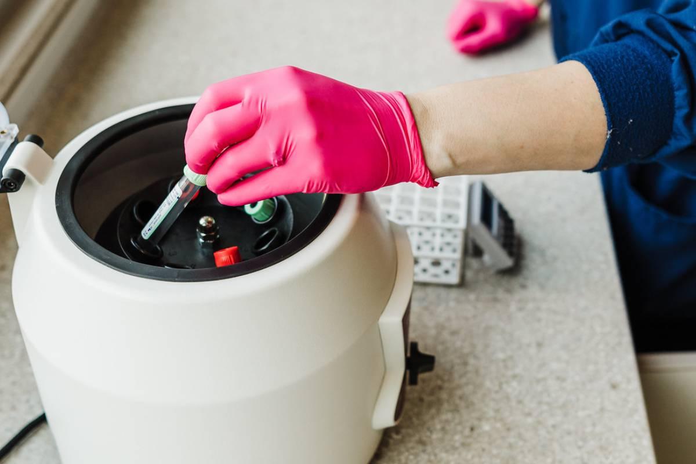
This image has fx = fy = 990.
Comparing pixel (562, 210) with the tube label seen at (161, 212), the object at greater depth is pixel (562, 210).
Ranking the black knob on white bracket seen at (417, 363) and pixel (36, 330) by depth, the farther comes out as the black knob on white bracket seen at (417, 363).
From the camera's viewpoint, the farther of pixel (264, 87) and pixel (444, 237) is pixel (444, 237).
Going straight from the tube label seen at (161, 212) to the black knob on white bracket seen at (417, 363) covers 8.1 in.
